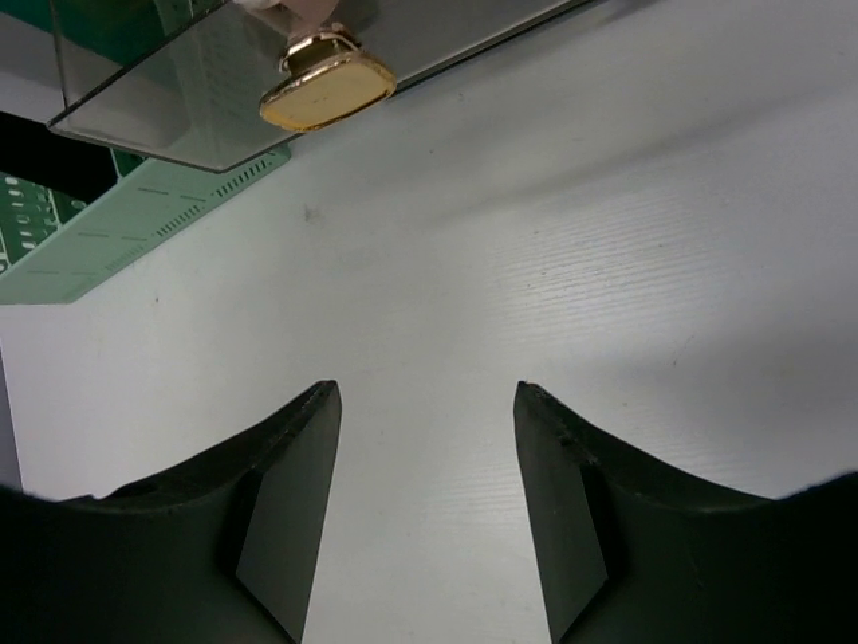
Before I do anything, I need to know how wide the gold knob seen at (329,83) is. Report lengths in millimetres. Roughly is fine.
approx. 34 millimeters

depth from camera for the gold knob seen at (329,83)
Report lengths in millimetres. Roughly is fine.
approx. 143 millimeters

